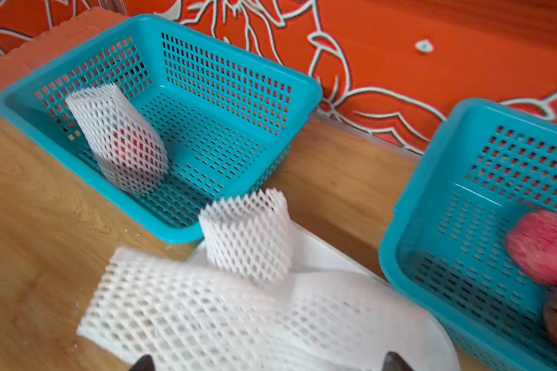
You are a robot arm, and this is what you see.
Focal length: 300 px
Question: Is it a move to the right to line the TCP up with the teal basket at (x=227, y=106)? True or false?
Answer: false

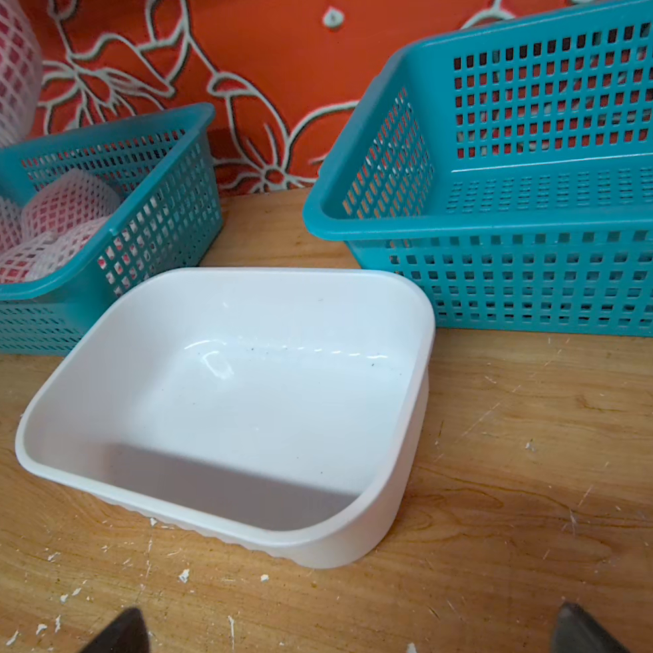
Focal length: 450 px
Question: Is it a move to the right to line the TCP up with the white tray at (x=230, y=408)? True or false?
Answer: false

